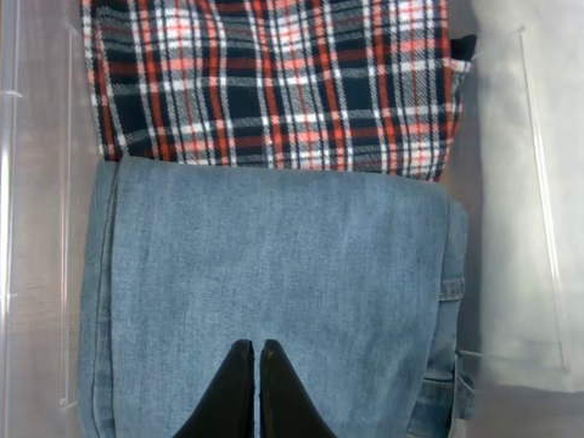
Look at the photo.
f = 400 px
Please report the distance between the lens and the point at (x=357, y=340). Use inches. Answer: Roughly 9 inches from the viewpoint.
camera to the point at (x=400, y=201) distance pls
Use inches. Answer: 9 inches.
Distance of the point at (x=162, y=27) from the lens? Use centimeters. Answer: Estimated at 22 centimeters.
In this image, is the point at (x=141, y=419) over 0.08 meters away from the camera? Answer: yep
